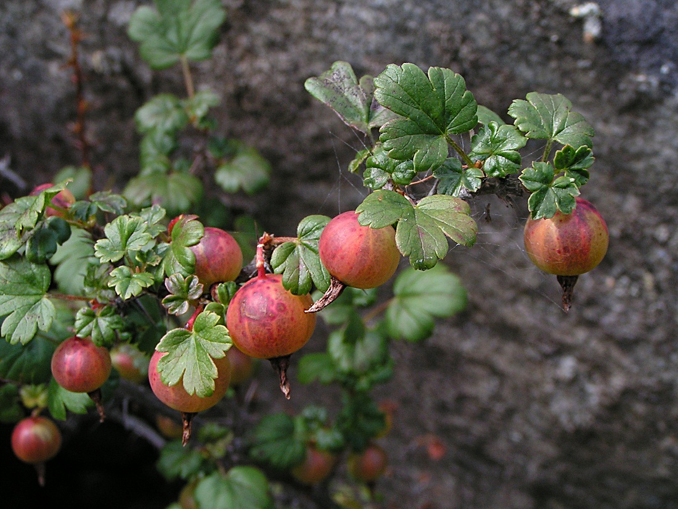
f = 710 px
[request] Which one is closer to the lens, the green lobed leaf near (423, 112) or the point at (575, 36), in this image? Format: JSON
[reply] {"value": "green lobed leaf near (423, 112)"}
[request] Which one is closer to the lens, the point at (665, 47) or the point at (13, 269), in this image? Format: JSON
[reply] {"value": "point at (13, 269)"}
[request] Distance of the gooseberry near (567, 244) from the lens (cm)? Format: JSON
[reply] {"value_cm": 10.3}
[request] Distance of the ripening berry with red blush near (358, 252) from camera < 5 cm? Format: JSON
[reply] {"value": false}
[request] Judging from the image, how far is the gooseberry near (567, 244) from the point at (665, 47) (cm)? Format: JSON
[reply] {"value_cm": 7.2}
[request] What's the camera depth reading for the point at (8, 236) (cm)? Format: JSON
[reply] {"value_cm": 11.4}
